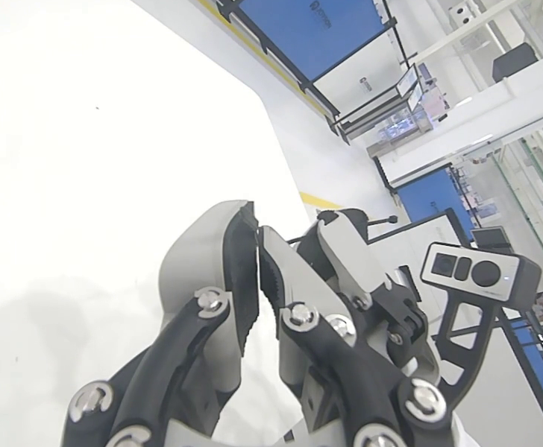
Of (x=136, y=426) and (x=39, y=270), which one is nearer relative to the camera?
(x=136, y=426)

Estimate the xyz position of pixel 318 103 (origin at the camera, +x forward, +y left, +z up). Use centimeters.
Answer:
(352.3, -48.8, 123.6)

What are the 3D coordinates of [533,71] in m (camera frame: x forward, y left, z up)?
(2.845, -2.131, 1.241)

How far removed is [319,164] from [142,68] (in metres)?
2.425

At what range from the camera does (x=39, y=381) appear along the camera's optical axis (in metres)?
0.196

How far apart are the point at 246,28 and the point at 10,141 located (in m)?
2.688

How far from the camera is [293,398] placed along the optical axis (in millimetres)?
392

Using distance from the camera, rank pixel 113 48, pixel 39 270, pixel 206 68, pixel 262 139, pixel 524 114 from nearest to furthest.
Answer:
pixel 39 270
pixel 113 48
pixel 206 68
pixel 262 139
pixel 524 114

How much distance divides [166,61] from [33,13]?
0.177 metres

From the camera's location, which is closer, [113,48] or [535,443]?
[113,48]

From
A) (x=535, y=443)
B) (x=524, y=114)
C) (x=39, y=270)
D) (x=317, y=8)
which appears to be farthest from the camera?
(x=524, y=114)

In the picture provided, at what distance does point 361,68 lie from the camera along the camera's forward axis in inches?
126.96

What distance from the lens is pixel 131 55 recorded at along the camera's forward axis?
1.332ft

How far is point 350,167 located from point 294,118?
3.168 ft

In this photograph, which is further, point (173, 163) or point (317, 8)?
point (317, 8)

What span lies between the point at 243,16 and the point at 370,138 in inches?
84.10

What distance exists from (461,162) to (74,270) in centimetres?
367.0

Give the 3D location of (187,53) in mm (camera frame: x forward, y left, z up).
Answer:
(521, 131, 265)

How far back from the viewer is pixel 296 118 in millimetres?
2744

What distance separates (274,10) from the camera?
8.011 ft

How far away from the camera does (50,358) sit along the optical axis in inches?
8.11

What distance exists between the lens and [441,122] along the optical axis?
332.1cm

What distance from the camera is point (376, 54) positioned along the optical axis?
3093 mm
